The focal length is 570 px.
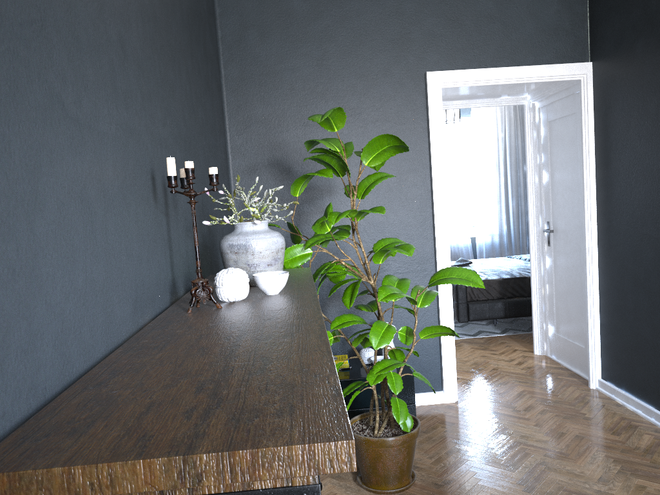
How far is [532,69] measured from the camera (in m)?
3.85

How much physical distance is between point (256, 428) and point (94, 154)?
0.79 meters

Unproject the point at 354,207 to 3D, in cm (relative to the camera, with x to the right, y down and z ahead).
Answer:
(12, -24, 278)

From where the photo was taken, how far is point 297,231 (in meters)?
2.88

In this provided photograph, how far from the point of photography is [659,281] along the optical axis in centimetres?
332

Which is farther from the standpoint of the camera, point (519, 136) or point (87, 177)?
point (519, 136)

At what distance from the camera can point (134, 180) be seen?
1527 mm

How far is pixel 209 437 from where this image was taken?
70cm

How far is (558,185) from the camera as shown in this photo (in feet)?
15.0

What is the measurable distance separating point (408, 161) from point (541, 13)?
1.33 m

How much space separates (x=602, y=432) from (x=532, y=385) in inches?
35.6

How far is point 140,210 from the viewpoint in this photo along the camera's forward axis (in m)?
1.57

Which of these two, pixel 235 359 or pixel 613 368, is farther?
pixel 613 368

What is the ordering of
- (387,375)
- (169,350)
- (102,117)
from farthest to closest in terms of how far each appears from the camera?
1. (387,375)
2. (102,117)
3. (169,350)

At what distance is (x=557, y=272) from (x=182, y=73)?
3.53 meters

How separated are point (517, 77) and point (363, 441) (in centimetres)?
261

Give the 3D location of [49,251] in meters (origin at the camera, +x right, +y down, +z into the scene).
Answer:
(-0.48, -0.01, 0.97)

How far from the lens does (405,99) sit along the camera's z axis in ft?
12.6

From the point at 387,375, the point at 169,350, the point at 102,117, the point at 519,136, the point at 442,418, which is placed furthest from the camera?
the point at 519,136

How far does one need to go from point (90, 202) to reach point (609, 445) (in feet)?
10.2

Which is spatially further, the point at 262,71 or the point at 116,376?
the point at 262,71

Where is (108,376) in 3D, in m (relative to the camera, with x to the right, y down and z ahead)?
(-0.39, 0.21, 1.01)

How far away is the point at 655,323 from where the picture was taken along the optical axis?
339cm
